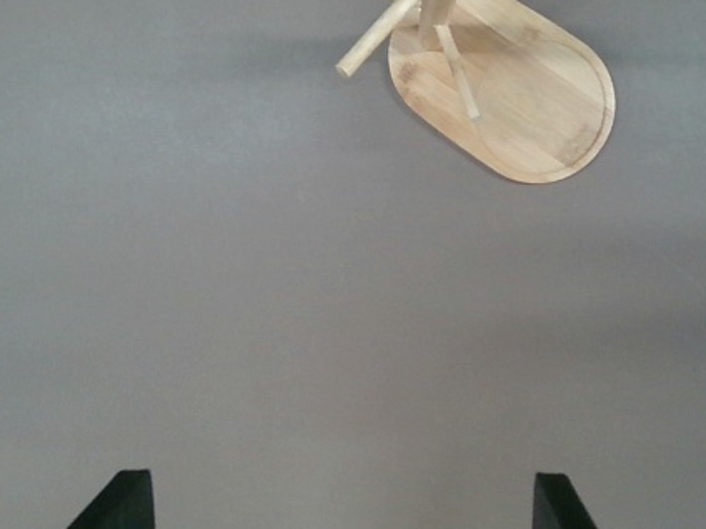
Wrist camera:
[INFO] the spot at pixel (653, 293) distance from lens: 60.6 cm
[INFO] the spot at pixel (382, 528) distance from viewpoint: 66.7 cm
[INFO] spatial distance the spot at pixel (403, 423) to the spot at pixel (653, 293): 27.5 cm
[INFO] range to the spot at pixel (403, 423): 64.7 cm
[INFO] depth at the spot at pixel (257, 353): 64.9 cm
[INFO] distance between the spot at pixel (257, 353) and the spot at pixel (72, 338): 18.9 cm
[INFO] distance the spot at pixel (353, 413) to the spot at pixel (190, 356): 17.3 cm
